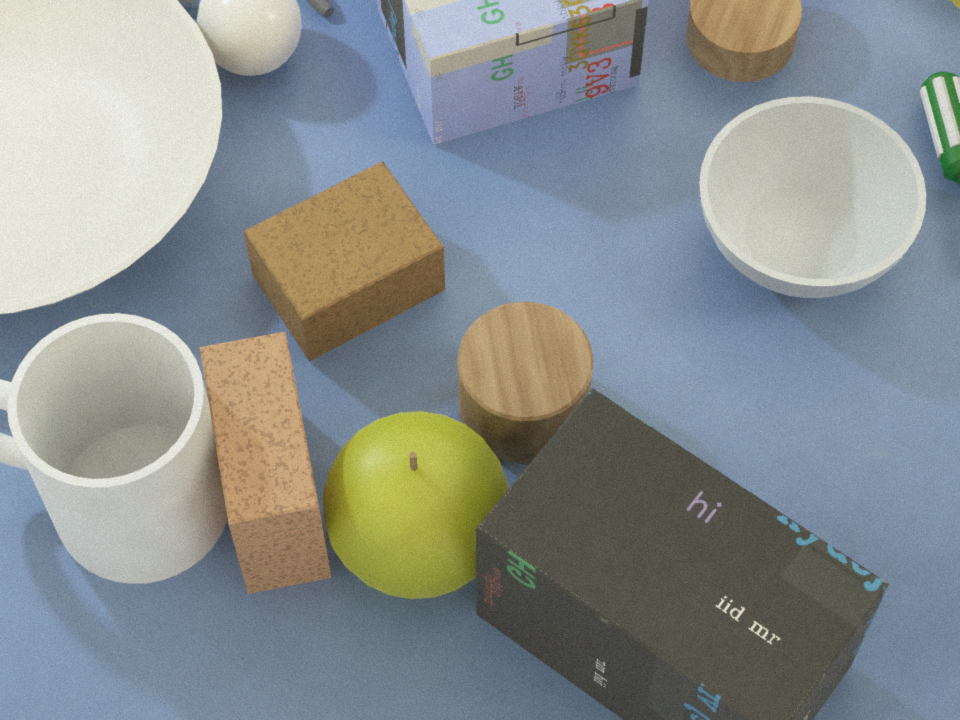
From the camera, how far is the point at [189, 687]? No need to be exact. Roughly 72 centimetres from the viewpoint.
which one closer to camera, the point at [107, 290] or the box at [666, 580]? That's the box at [666, 580].
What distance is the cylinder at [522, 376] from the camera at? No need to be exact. Depth: 74 centimetres.
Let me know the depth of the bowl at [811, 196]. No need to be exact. 81 centimetres or so.
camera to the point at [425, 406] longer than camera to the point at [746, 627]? Yep
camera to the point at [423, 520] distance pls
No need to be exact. Close to 69 centimetres.
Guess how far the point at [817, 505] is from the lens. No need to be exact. It's about 75 centimetres away.
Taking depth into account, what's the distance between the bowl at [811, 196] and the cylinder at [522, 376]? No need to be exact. ~16 centimetres
